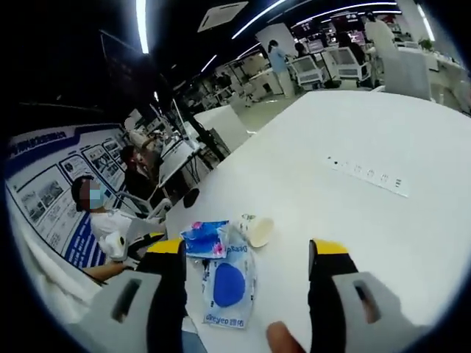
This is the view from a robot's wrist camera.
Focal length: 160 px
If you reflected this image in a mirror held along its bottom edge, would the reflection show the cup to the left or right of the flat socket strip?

Left

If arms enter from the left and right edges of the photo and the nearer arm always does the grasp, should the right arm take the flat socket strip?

Yes

